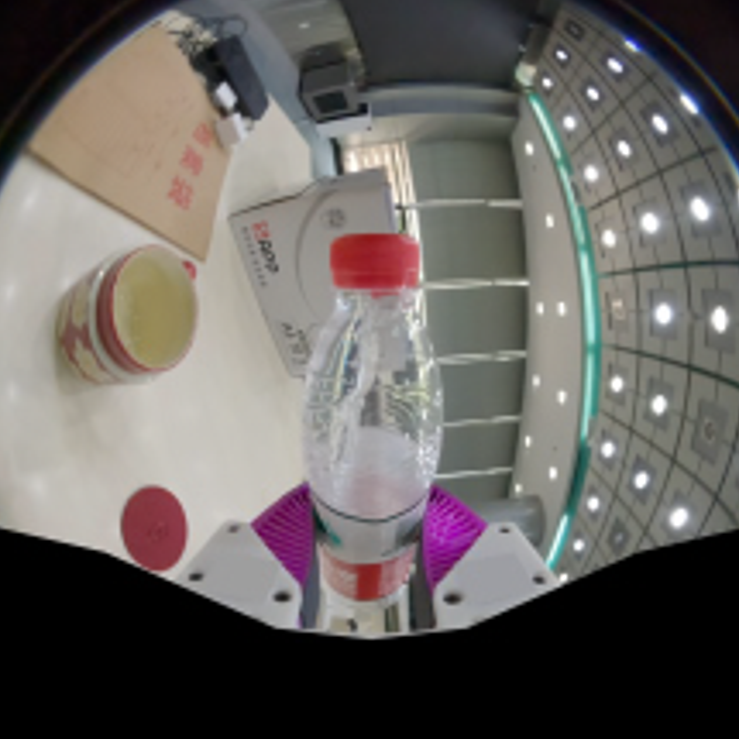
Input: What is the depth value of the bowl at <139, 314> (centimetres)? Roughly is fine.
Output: 13 cm.
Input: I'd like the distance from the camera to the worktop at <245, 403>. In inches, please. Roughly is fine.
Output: 16 in.
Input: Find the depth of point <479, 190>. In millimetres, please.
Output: 3986 mm.
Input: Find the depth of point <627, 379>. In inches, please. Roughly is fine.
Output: 79 in.
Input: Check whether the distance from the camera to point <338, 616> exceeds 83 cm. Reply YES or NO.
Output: NO.
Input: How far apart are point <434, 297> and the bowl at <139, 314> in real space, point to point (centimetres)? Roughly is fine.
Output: 490 cm.
